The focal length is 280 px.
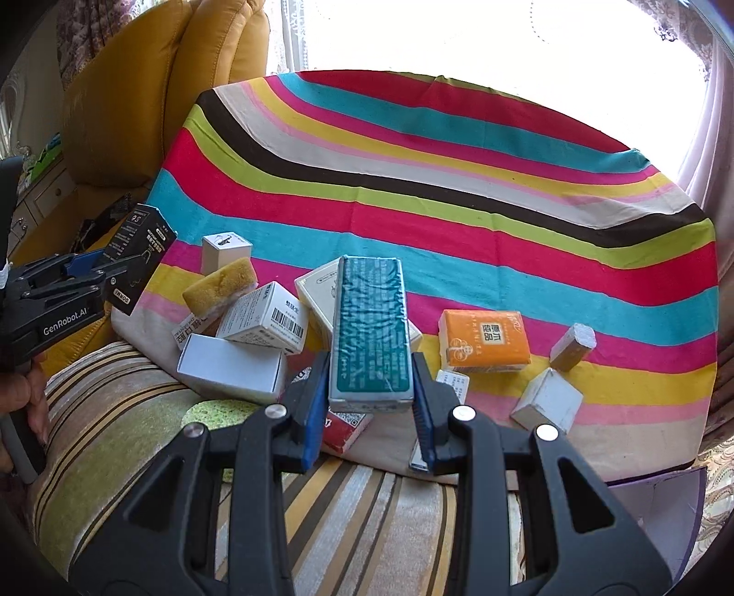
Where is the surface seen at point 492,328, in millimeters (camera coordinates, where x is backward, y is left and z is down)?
(-215, -99, 36)

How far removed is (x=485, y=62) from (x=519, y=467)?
0.66 m

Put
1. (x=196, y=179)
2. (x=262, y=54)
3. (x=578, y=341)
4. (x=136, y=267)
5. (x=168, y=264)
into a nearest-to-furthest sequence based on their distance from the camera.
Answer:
(x=136, y=267)
(x=578, y=341)
(x=168, y=264)
(x=196, y=179)
(x=262, y=54)

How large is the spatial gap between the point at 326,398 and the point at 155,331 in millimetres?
256

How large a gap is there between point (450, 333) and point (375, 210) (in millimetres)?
208

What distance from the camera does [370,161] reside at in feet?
1.50

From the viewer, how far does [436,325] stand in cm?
25.0

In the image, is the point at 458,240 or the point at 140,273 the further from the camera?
the point at 458,240

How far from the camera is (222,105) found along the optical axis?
34.1 centimetres

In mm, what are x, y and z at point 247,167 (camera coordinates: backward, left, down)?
(-401, 202, -192)

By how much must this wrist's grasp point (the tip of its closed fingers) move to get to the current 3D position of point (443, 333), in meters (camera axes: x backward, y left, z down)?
(-0.094, -0.057, 0.004)

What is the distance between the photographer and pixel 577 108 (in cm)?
39.2

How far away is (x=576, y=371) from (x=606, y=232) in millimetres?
289

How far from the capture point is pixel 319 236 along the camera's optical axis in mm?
327

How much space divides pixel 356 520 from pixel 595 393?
24.2 cm

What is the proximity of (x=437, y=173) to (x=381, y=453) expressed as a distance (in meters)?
0.41

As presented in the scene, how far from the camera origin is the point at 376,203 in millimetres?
372

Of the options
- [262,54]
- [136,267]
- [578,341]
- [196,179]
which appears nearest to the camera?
[136,267]

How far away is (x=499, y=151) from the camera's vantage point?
47.8cm

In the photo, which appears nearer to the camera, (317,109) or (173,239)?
(173,239)

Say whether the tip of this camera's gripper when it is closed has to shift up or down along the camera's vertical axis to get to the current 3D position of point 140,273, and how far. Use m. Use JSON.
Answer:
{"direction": "up", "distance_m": 0.046}

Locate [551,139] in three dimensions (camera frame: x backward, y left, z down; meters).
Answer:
(-0.437, -0.368, -0.298)

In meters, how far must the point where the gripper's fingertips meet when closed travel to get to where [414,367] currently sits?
0.03

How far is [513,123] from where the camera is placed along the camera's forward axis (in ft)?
1.47

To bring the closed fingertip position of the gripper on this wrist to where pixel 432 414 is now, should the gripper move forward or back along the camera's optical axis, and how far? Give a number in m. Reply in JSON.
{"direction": "back", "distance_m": 0.051}

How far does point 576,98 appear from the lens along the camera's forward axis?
1.236ft

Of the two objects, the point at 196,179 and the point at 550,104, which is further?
the point at 550,104
